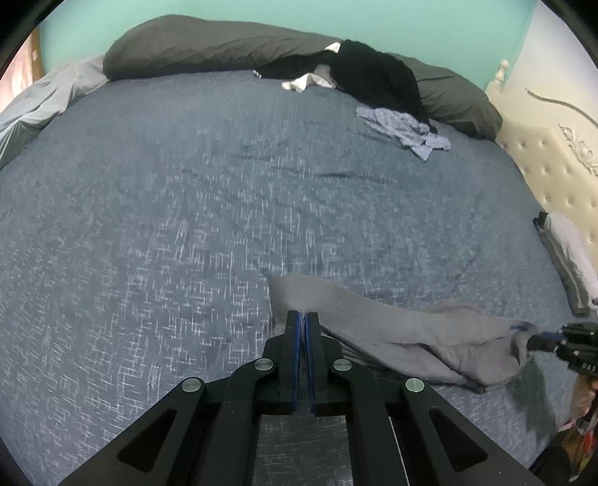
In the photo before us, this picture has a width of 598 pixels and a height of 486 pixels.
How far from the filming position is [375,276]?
0.821ft

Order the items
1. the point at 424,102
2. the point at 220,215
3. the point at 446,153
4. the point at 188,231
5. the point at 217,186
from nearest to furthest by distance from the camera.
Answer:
1. the point at 188,231
2. the point at 220,215
3. the point at 217,186
4. the point at 446,153
5. the point at 424,102

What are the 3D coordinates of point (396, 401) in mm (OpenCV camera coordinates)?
(31, 50, 57)

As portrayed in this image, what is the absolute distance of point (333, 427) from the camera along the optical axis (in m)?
0.149

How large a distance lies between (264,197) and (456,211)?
36.5cm

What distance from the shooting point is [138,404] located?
0.120 m

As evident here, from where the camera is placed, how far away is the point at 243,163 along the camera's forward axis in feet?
1.029

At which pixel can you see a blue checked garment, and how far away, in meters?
(403, 126), 0.543 meters

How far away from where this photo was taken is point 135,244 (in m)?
0.203

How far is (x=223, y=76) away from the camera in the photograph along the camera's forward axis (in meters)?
0.584

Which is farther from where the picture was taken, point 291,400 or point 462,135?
point 462,135

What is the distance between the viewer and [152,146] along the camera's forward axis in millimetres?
309

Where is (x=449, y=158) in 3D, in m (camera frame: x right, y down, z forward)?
(0.437, -0.254, 0.553)

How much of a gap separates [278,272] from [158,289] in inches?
4.62

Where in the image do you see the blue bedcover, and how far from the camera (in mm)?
[186, 225], 232 mm

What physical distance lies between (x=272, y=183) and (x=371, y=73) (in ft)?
2.251

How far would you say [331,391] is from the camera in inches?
2.51

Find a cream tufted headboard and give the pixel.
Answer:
(559, 168)

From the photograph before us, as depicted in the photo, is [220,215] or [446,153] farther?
[446,153]

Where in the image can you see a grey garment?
[395,331]

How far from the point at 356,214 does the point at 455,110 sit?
927mm
